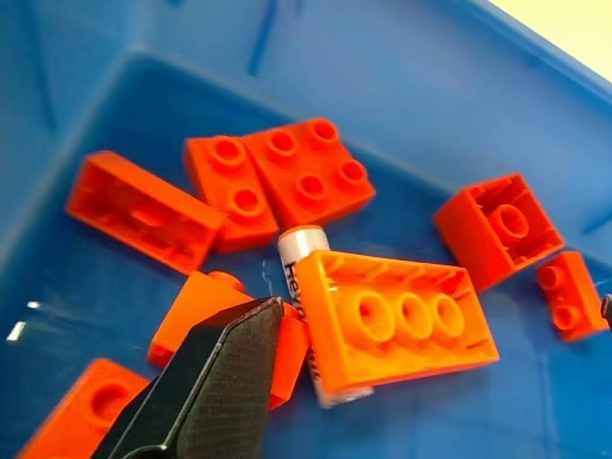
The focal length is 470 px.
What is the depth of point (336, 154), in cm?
14.8
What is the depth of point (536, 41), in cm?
13.2
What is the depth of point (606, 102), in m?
0.148
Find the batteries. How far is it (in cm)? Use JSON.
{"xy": [304, 243], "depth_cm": 12.5}
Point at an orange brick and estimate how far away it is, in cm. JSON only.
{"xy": [395, 322], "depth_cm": 11.7}
